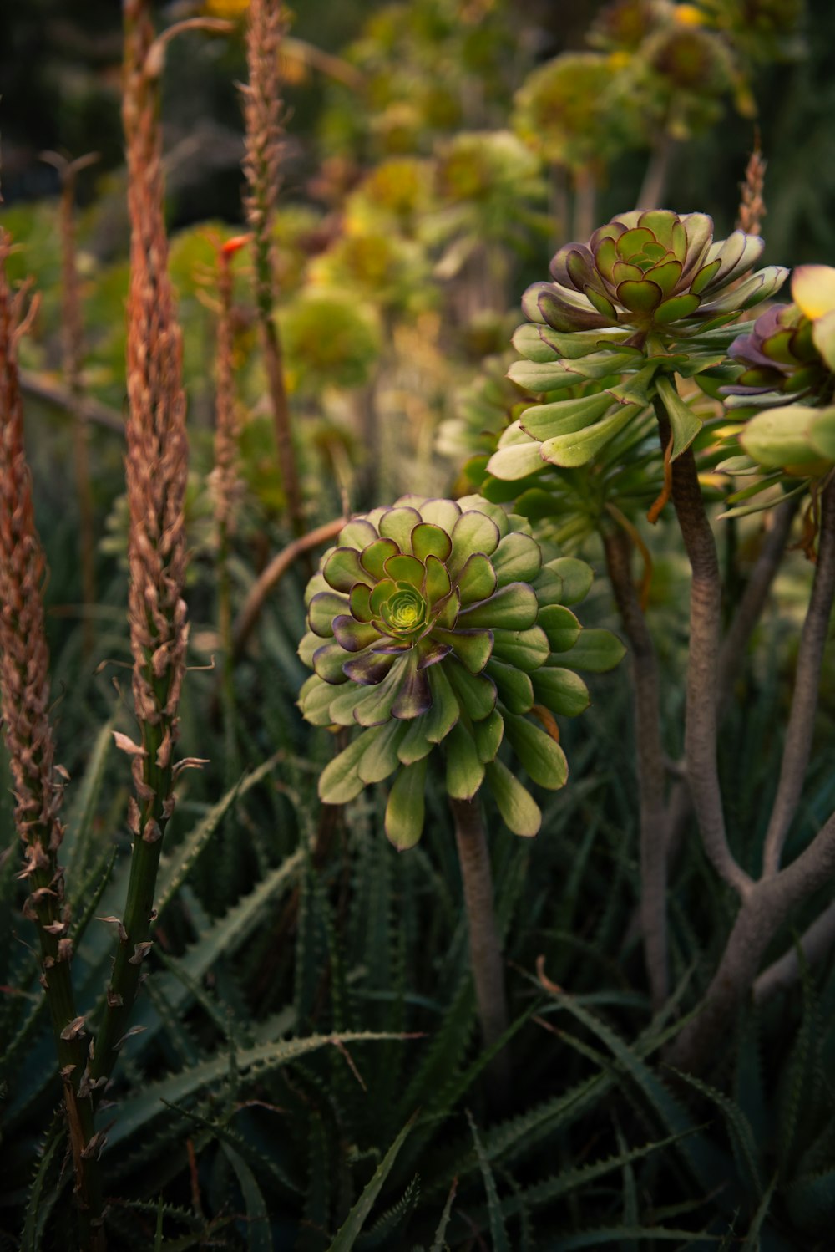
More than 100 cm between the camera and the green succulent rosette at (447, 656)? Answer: nope
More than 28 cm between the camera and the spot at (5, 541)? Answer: yep
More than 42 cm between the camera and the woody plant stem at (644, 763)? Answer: yep
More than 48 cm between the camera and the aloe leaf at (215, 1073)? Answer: yep
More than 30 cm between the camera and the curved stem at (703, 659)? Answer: yep
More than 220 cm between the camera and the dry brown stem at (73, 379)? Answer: nope
